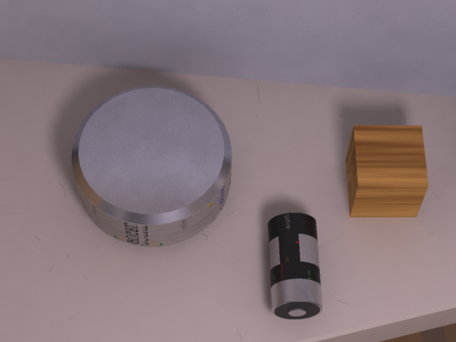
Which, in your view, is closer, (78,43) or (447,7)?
(447,7)

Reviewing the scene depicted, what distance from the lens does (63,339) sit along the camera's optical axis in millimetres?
569

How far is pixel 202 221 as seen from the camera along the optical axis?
1.925 feet

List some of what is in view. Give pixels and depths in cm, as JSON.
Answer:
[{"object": "block", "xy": [386, 171], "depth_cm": 57.9}, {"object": "battery", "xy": [294, 266], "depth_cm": 56.3}]

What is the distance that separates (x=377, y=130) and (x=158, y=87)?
4.76 inches

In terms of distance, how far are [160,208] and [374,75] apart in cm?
15.5

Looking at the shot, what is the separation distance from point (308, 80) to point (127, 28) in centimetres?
11.0

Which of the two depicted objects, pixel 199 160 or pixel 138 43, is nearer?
pixel 199 160

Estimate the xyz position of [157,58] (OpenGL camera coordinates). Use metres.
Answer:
(-0.040, 0.065, -0.637)

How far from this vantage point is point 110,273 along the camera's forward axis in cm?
58.7

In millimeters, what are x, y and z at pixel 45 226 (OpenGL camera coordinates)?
(-99, -30, -600)

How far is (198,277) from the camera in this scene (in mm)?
587

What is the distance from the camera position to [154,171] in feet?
1.895

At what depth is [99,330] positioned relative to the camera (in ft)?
1.875

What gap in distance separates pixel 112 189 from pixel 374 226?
0.145 meters

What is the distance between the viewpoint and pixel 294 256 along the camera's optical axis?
1.856 feet

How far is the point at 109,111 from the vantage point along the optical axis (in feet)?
1.951
